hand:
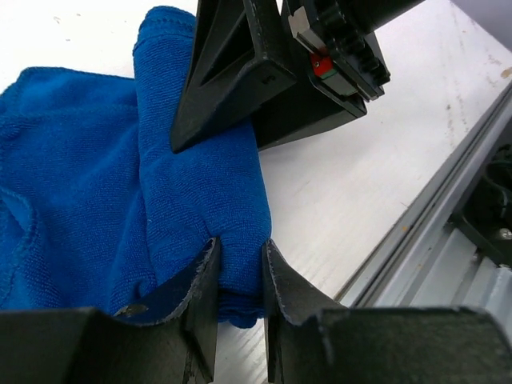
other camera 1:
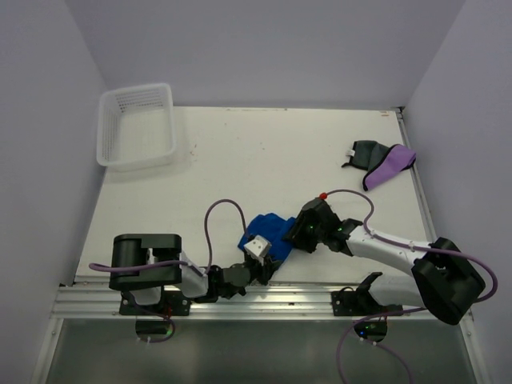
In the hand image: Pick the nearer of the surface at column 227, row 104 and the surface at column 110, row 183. surface at column 227, row 104
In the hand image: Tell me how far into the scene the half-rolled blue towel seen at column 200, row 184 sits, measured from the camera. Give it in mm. 148
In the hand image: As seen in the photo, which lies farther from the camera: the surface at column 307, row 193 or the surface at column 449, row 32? surface at column 449, row 32
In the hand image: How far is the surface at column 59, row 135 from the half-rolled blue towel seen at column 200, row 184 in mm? 89
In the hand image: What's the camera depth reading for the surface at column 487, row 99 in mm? 344
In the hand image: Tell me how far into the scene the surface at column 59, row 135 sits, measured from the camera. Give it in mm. 170
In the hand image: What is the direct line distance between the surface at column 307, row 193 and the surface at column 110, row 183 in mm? 123
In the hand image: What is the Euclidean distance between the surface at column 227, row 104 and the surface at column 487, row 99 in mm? 348
